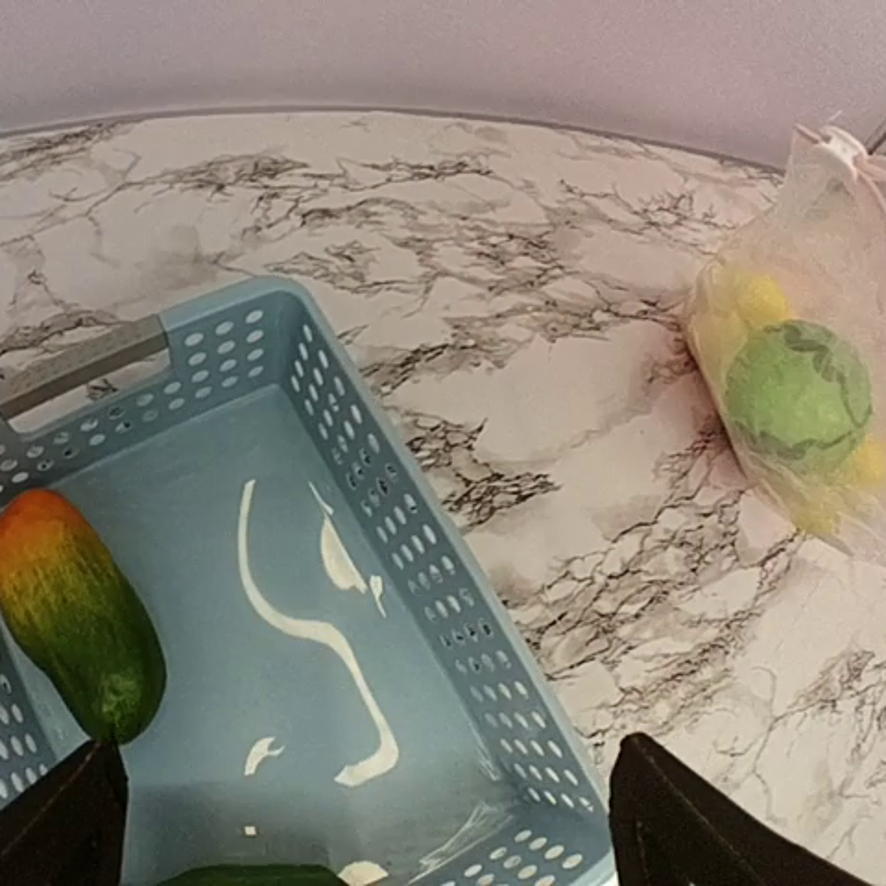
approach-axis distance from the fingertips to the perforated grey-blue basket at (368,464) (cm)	18.8
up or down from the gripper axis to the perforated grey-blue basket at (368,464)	down
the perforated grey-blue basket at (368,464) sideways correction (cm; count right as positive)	0.2
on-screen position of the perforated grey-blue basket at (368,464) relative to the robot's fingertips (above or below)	above
